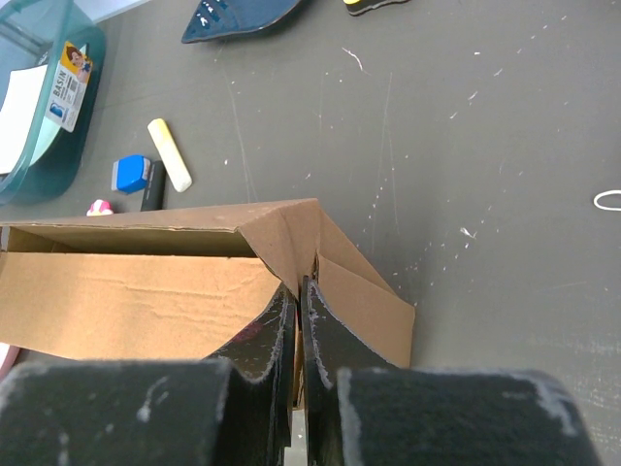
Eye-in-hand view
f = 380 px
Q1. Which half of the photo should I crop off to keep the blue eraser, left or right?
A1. right

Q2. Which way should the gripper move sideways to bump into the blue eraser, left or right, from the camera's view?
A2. left

